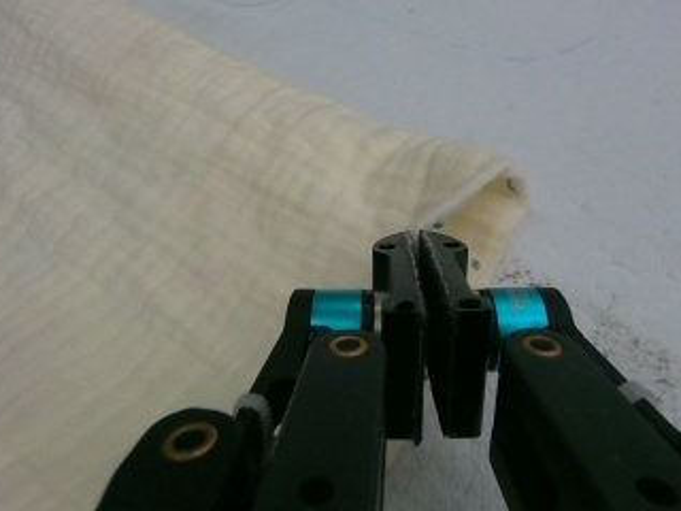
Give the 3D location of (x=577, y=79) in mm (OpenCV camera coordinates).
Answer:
(88, -65, 166)

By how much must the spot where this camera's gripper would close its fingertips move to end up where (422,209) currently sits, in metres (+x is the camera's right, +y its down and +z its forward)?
(0.006, -0.018, 0.008)

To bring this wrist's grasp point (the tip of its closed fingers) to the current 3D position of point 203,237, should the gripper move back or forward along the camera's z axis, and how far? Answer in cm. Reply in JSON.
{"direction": "forward", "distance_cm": 2.6}

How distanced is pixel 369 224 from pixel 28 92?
0.172 m

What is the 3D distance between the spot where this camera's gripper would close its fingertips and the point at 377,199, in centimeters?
2.7

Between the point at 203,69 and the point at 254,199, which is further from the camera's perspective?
the point at 203,69

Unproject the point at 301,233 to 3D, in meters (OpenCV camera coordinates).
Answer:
(-0.010, -0.006, 0.125)

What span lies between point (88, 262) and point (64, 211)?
0.088ft

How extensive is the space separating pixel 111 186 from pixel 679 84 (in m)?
0.205

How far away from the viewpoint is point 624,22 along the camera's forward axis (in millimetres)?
181

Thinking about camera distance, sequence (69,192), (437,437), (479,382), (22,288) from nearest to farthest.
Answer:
(479,382), (437,437), (22,288), (69,192)

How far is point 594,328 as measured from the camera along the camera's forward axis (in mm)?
115

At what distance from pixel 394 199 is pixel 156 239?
7.7cm

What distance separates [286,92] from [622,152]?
11.7 centimetres

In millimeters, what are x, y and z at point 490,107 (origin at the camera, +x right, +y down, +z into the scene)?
(54, -54, 164)

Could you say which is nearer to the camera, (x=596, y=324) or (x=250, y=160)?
(x=596, y=324)

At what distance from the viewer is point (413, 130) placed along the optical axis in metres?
0.160

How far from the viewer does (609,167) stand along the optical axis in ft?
0.467

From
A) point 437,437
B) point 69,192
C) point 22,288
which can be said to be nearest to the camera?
point 437,437

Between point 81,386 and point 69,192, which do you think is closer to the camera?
point 81,386

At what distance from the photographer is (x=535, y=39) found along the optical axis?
0.597 ft

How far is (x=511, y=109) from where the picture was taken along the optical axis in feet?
0.531

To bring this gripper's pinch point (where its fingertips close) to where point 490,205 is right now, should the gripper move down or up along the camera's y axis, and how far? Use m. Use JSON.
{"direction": "up", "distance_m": 0.020}

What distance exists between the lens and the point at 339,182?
0.132m

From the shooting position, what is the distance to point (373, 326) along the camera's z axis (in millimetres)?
81

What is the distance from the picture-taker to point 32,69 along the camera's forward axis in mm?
208

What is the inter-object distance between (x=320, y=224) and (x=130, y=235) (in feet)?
0.223
